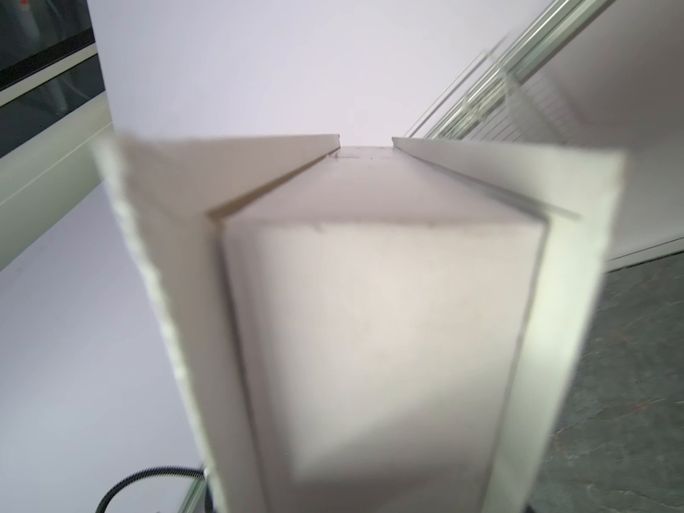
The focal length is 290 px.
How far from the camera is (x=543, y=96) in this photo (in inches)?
13.87

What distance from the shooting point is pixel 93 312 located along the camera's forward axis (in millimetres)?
706

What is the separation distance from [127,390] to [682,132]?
104.2 cm

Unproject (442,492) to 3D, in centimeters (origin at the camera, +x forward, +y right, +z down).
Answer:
(5.9, 2.1, 4.5)

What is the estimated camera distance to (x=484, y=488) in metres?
0.063

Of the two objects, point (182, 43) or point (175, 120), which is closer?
point (182, 43)

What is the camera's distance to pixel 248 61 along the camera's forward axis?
462 mm

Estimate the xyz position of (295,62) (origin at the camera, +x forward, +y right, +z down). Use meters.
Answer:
(0.427, -0.066, -0.270)

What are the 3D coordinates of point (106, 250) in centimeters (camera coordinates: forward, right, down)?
(75.4, -55.5, -1.6)

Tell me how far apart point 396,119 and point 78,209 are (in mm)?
787

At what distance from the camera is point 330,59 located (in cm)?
40.1

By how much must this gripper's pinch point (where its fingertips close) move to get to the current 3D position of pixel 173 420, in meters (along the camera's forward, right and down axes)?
(0.598, -0.375, 0.290)

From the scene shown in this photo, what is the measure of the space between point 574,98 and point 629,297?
0.312 metres

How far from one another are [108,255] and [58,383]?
0.262 m

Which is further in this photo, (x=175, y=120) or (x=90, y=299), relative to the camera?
(x=90, y=299)

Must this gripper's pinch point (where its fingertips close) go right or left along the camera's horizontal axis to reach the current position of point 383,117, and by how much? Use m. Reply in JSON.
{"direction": "right", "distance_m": 0.055}

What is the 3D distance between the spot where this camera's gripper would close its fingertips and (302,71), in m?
0.461

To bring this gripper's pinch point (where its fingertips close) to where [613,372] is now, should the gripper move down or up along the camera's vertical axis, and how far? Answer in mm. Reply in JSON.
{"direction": "down", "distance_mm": 116}

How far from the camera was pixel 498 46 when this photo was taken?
0.996ft

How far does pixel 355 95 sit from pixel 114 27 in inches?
17.68

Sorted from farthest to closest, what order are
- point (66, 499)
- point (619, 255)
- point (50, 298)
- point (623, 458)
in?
point (50, 298), point (66, 499), point (619, 255), point (623, 458)

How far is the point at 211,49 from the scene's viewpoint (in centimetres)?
47.4

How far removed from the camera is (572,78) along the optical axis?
324 millimetres

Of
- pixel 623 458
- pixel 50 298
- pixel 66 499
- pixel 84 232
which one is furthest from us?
pixel 84 232

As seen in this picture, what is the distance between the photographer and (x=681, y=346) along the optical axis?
0.341 m

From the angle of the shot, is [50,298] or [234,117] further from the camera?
[50,298]

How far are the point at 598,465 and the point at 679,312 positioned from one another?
229 millimetres
